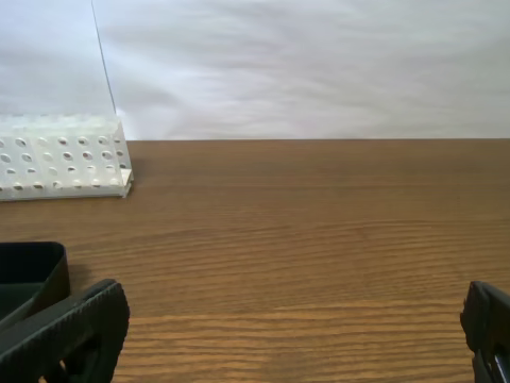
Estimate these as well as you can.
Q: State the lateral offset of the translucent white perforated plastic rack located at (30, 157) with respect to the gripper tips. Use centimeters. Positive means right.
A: -33.2
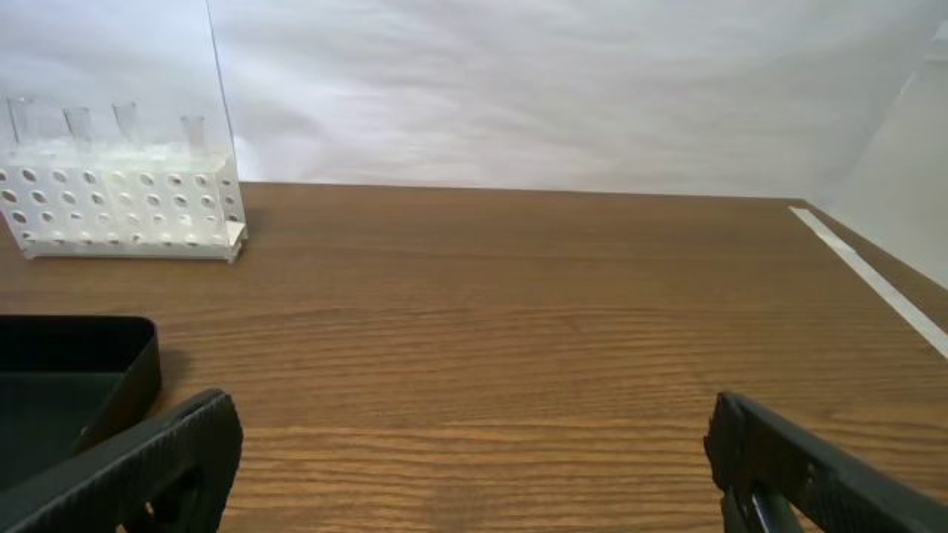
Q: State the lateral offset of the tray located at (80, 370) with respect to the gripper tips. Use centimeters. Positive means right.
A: -26.9
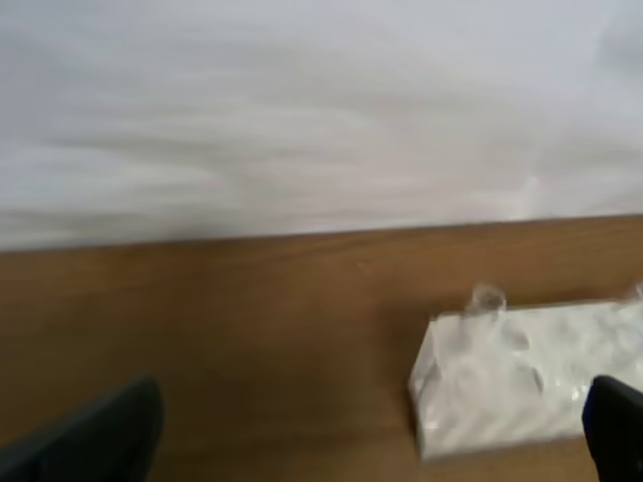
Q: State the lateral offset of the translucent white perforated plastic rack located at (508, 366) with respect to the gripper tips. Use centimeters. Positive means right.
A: 7.0
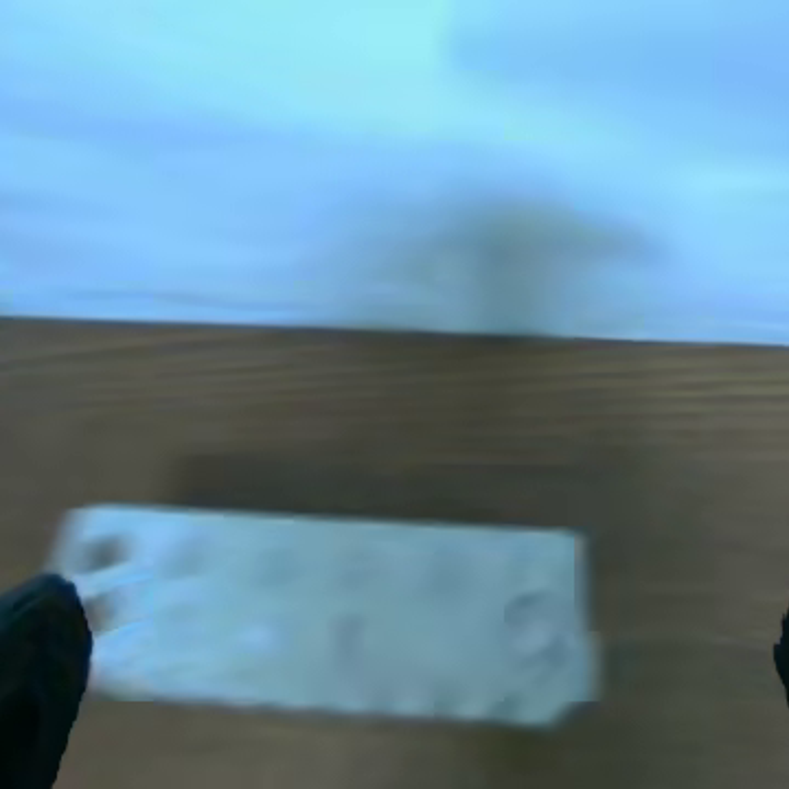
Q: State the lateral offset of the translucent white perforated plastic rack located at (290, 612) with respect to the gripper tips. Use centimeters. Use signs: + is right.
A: -5.4
